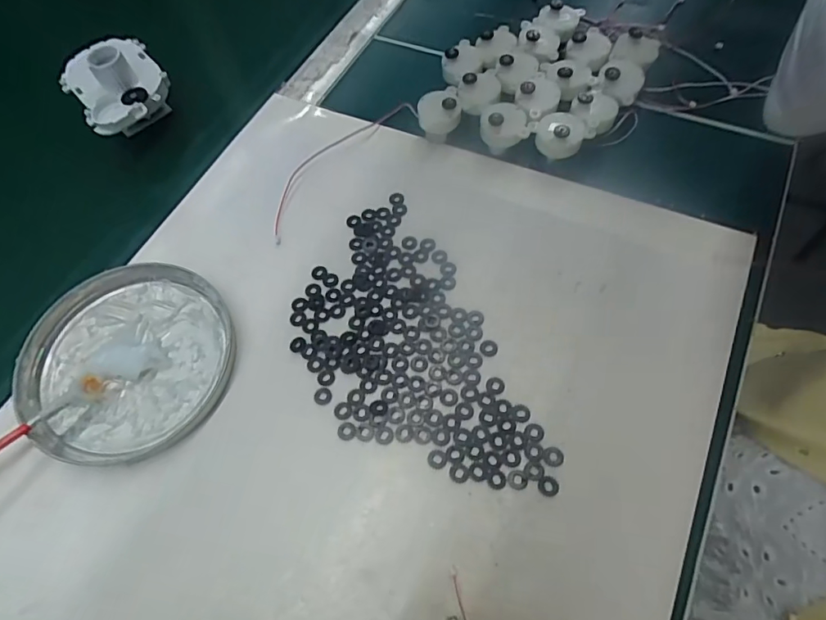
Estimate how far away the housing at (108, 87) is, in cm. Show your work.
Opposite edges: (86, 47), (146, 128)
Actual size ≈ 8.2 cm
Size in pixels = √((146 - 86)² + (128 - 47)²) = 101 px
Focal length ≈ 470 px
Depth = focal length · actual size / size in pixels = 470 · 8.2 / 101 = 38.2 cm
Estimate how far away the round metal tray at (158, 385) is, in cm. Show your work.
Opposite edges: (15, 361), (234, 361)
Actual size ≈ 13.7 cm
Size in pixels = 234 - 15 = 219 px
Depth = focal length · actual size / size in pixels = 470 · 13.7 / 219 = 29.4 cm
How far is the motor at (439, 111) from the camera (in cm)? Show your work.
Opposite edges: (439, 90), (439, 142)
Actual size ≈ 3.9 cm
Size in pixels = 142 - 90 = 52 px
Depth = focal length · actual size / size in pixels = 470 · 3.9 / 52 = 35.2 cm
